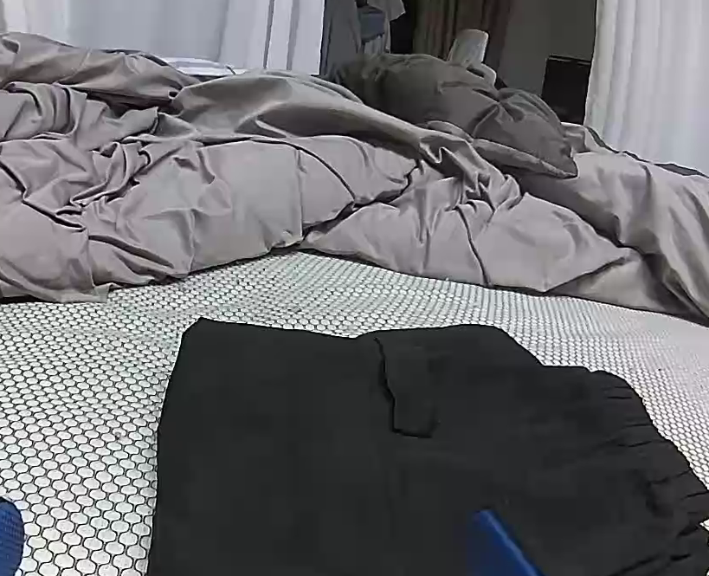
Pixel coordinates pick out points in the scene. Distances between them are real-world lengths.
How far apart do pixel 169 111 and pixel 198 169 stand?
0.605 ft

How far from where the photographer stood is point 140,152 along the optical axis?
0.69 m

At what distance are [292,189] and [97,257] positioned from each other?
10.23 inches

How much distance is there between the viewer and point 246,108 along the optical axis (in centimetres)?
79.4

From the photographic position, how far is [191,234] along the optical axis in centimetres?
57.8

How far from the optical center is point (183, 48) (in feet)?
5.24

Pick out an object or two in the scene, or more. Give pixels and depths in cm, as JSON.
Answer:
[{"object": "crumpled grey duvet", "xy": [225, 185], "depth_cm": 64.7}]

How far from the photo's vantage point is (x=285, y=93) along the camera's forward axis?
0.79m

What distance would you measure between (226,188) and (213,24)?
123.8cm

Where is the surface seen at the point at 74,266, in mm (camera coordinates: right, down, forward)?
(-278, -28, 490)

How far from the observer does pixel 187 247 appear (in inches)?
22.34

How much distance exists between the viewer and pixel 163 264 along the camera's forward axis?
1.785 ft

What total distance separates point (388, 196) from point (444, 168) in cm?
11.8

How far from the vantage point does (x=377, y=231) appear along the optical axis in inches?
26.63

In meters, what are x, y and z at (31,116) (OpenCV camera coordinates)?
(-0.435, -0.256, 0.629)
